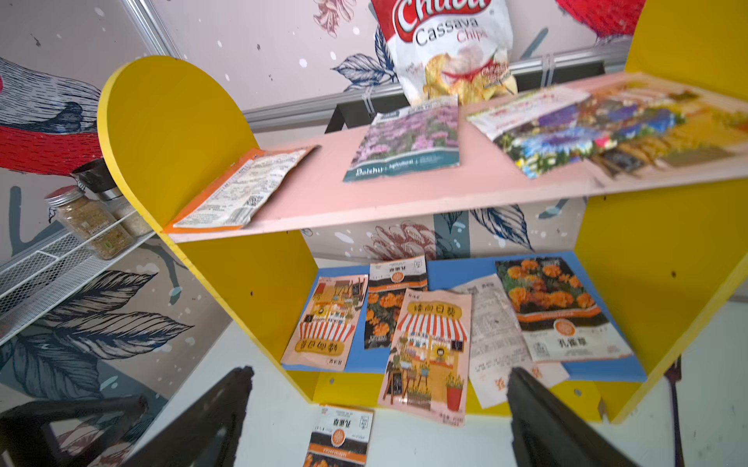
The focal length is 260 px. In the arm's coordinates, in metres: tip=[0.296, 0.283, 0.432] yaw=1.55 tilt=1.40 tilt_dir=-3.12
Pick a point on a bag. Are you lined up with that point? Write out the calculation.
Bag: pixel (448, 39)
Going straight down, the gripper lands: below the image
Offset right in the image ≈ 0.103 m
Offset up in the image ≈ 0.368 m
Image right, in the arm's axes = (cos(yaw), sin(yaw)) = (cos(1.55), sin(1.55)) = (0.021, 1.000)
Image up, in the arm's axes = (-sin(yaw), cos(yaw)) = (-1.000, 0.021)
Move = offset right × image right + offset up × image up = 0.103 × (0.021, 1.000) + 0.368 × (-1.000, 0.021) = (-0.366, 0.111) m
Goal = tip + move = (0.296, 0.283) + (-0.366, 0.111) = (-0.070, 0.394) m
Distance to move = √((-0.366)² + 0.111²) = 0.382 m
Lined up (within 0.02 m)? 0.382 ≥ 0.02, so no
